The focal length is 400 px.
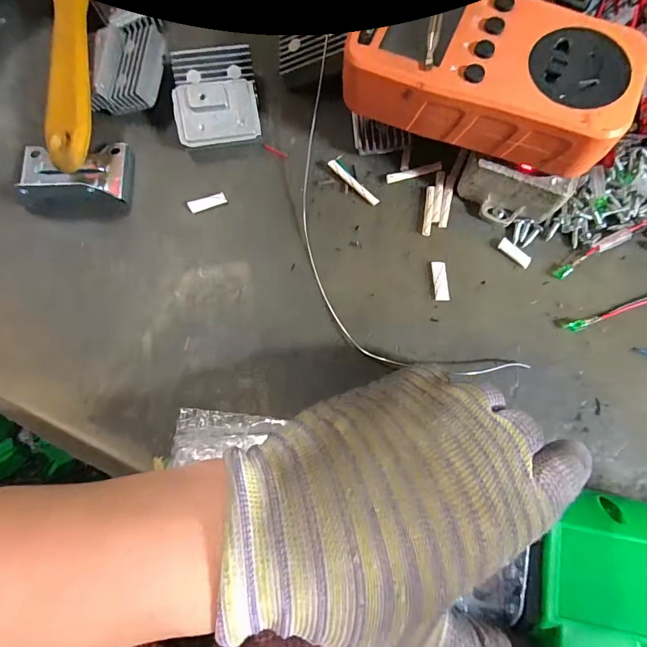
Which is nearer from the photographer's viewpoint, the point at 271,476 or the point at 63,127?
the point at 271,476

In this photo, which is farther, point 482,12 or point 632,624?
point 482,12

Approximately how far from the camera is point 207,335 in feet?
0.709

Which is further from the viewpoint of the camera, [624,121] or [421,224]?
[421,224]

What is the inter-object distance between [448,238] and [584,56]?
0.317 ft

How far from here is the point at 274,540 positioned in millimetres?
132

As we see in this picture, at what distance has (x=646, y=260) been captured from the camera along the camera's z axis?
0.226 m

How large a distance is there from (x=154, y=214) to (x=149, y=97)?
66 mm

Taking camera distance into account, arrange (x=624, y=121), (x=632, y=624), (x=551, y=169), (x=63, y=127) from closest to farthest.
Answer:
(x=632, y=624) < (x=624, y=121) < (x=551, y=169) < (x=63, y=127)

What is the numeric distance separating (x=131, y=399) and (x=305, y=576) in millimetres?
129

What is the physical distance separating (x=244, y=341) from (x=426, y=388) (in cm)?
10.0

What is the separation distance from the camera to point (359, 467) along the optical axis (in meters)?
0.141

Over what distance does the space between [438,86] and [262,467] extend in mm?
175

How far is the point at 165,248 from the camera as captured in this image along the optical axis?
0.734 feet

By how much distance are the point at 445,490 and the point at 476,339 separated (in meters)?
0.106

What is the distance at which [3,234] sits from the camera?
0.223 meters

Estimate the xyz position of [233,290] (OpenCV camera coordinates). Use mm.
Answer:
(-50, -18, 220)

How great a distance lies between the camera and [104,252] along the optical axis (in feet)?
0.734

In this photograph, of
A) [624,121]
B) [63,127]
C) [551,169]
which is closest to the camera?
[624,121]

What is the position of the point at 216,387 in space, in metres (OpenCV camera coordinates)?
(-0.056, 0.034, 0.210)

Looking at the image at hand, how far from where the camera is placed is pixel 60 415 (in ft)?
0.655

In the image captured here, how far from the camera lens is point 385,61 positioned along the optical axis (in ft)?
0.577

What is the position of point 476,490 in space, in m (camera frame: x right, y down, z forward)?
(0.050, 0.055, 0.130)
